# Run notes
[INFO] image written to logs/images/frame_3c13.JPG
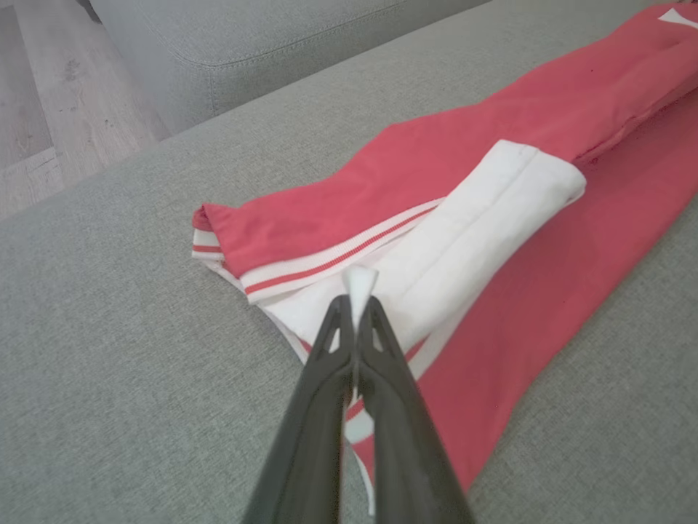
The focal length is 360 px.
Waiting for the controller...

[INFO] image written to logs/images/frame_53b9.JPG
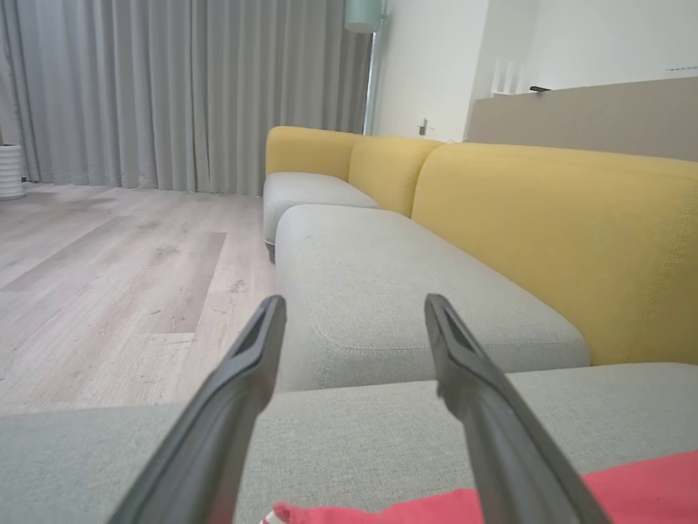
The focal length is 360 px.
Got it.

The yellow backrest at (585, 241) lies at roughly 74.9 centimeters from the camera.
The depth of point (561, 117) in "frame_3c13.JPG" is 20.0 centimeters.
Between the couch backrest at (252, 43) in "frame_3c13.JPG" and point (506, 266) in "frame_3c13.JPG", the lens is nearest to point (506, 266) in "frame_3c13.JPG".
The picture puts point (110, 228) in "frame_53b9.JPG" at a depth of 202.5 centimeters.
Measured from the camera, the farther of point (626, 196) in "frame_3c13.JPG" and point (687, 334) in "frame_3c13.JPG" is point (626, 196) in "frame_3c13.JPG".
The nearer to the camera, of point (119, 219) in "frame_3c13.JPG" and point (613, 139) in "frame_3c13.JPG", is point (613, 139) in "frame_3c13.JPG".
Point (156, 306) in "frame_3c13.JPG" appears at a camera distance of 19.0 centimeters.
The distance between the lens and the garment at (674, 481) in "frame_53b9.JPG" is 28.7 centimeters.
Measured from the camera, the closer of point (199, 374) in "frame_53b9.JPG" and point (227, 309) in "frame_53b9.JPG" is point (199, 374) in "frame_53b9.JPG".
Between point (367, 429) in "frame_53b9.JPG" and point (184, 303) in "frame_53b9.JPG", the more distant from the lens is point (184, 303) in "frame_53b9.JPG".
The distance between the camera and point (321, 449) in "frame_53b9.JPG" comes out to 30.7 centimeters.
